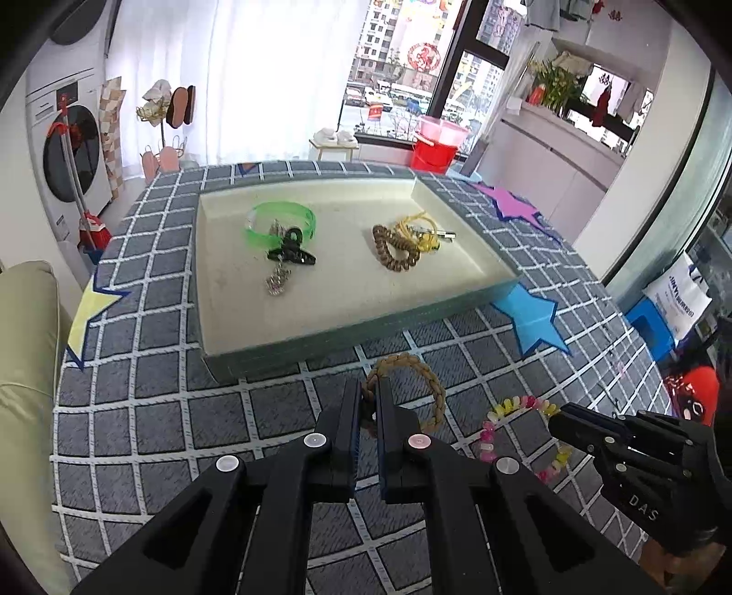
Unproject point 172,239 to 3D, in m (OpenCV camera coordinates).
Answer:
(-0.205, -0.076, 0.235)

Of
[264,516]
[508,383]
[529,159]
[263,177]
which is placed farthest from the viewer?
[529,159]

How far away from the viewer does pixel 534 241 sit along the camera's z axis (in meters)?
0.41

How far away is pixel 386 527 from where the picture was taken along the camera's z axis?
0.13 m

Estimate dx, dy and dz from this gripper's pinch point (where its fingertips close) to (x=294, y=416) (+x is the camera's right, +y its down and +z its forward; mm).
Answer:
(-46, 29, 33)

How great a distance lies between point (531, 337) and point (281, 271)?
0.823 feet

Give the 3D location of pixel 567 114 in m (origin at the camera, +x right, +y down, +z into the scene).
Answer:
(1.655, -1.656, 1.460)

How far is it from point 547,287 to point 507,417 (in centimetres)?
22.2

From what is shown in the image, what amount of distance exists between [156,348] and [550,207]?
75.97 inches

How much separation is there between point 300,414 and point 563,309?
0.34m

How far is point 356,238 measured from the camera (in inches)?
11.24

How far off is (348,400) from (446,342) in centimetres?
14.8

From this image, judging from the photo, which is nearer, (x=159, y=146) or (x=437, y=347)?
(x=437, y=347)

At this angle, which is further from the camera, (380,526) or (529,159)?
(529,159)

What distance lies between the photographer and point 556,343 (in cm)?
26.0

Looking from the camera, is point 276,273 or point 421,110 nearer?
point 276,273

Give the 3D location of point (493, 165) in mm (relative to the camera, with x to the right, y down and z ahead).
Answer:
(963, -1141, 1818)

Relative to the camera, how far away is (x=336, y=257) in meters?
0.26

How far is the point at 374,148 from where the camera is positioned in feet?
5.92

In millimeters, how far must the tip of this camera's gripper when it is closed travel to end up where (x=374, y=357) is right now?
73

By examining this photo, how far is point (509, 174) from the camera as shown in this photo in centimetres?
168.7

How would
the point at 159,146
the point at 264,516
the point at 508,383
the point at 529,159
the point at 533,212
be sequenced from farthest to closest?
the point at 529,159
the point at 159,146
the point at 533,212
the point at 508,383
the point at 264,516

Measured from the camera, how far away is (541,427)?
0.19 metres

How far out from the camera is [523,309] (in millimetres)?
282

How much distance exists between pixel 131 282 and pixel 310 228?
186 mm

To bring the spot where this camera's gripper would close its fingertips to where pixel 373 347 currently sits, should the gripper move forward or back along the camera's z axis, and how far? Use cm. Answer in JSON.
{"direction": "forward", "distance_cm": 7.9}

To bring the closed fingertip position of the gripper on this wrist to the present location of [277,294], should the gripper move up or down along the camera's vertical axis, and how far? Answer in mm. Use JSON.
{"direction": "up", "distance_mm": 49}
